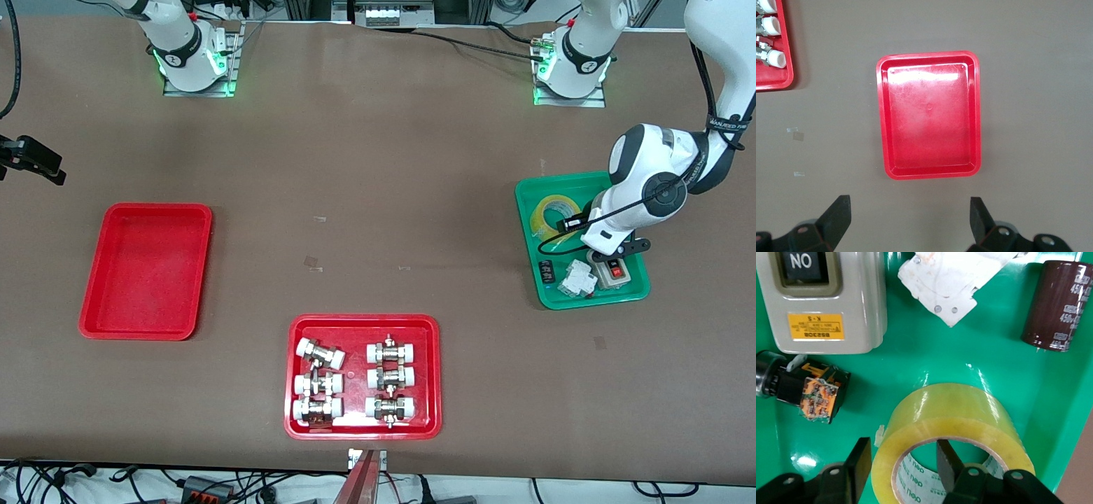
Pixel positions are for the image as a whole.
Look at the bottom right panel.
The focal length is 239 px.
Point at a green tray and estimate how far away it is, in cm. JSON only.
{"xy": [936, 363], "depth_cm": 18.3}
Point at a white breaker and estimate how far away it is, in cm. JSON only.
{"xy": [966, 253], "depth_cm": 12.3}
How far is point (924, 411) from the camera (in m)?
0.151
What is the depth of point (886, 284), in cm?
16.1
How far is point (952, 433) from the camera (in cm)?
14.3
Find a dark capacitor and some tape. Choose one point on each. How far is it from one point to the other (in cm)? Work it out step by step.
Dark capacitor: at (1058, 304), depth ≈ 13.6 cm
Tape: at (951, 424), depth ≈ 14.2 cm
Difference in the image plane ≈ 9.4 cm
Depth difference = 14.2 − 13.6 = 0.6 cm
Straight-line distance = √(difference in the image plane² + depth difference²) = √(9.4² + 0.6²) = 9.4 cm
